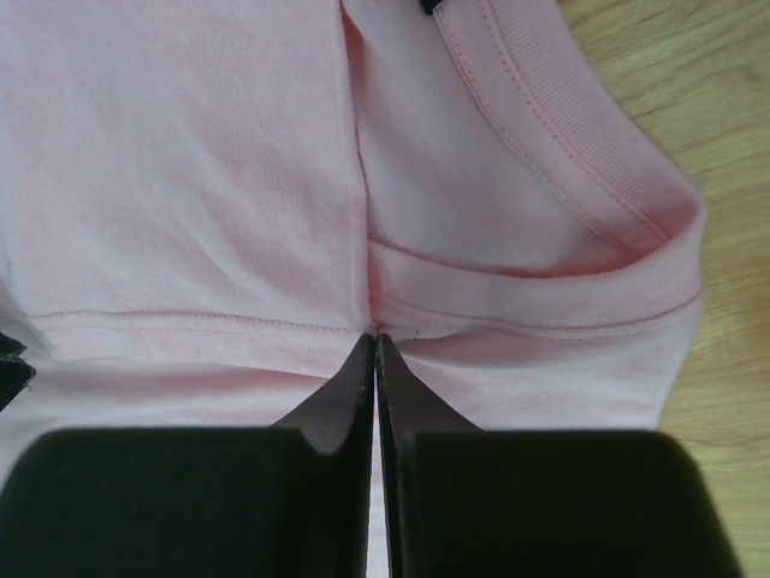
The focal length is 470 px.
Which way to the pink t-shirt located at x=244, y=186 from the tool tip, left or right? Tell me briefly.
Left!
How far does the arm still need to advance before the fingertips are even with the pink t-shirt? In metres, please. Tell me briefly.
0.025 m more.
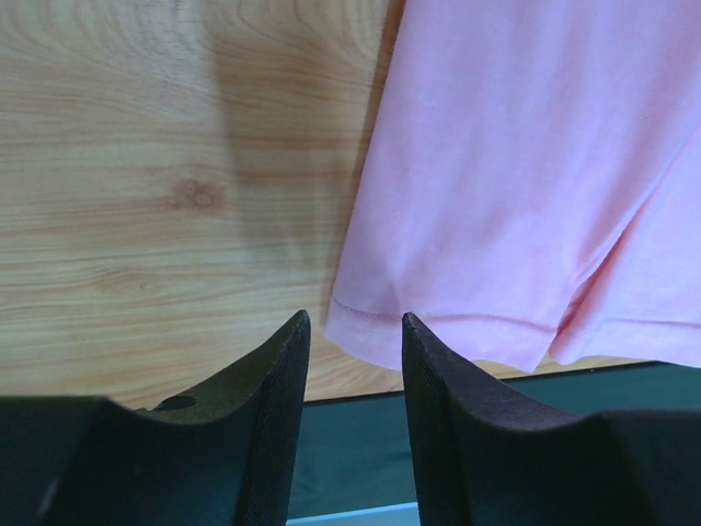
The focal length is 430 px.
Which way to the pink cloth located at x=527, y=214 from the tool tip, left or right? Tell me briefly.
Right!
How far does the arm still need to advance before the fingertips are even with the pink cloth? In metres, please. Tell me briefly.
0.033 m more.
